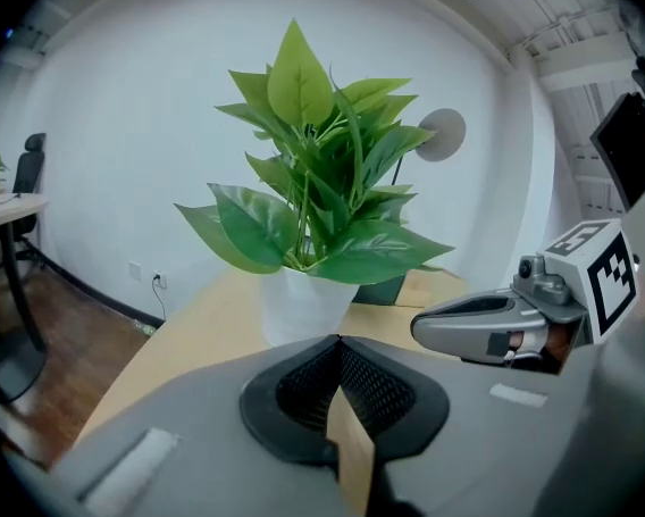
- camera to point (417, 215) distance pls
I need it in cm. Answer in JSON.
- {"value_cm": 73.5}
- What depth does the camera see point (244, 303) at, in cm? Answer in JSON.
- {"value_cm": 22.0}
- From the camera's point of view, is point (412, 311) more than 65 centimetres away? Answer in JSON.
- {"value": false}
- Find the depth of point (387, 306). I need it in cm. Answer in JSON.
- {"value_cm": 30.6}
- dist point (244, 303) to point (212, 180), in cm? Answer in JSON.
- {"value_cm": 63.0}
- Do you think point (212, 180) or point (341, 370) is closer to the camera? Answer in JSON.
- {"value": "point (341, 370)"}
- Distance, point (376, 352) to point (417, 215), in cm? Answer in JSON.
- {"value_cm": 81.7}
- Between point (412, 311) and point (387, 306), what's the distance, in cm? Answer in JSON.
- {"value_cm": 5.2}
